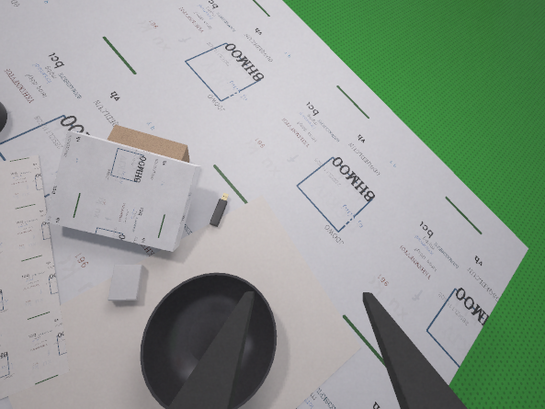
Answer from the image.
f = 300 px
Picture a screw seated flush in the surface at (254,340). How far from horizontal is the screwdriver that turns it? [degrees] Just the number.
47

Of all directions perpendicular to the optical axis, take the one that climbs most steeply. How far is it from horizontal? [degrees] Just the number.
21

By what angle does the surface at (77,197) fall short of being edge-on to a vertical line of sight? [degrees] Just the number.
63

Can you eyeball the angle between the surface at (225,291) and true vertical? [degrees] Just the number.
43

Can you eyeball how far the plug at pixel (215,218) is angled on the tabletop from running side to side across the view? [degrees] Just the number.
73

